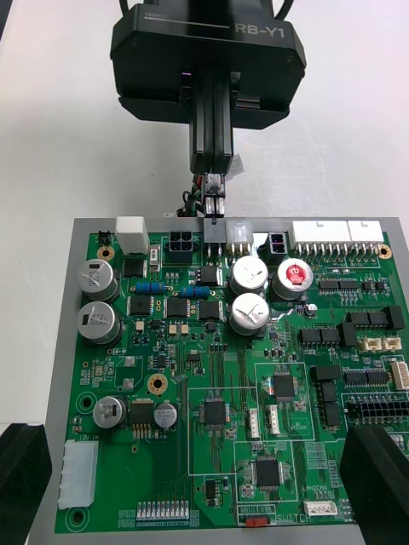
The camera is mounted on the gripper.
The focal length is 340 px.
Q1. What's the range from the camera to the surface at column 234, row 289? Use a full sentence.
A1. Relative to the camera, the surface at column 234, row 289 sits at a depth of 170 mm.

Q2. Locate the green circuit board and estimate the distance from the camera (mm). Write 'none' for anything that's not in the picture.
A2. column 129, row 366, 161 mm

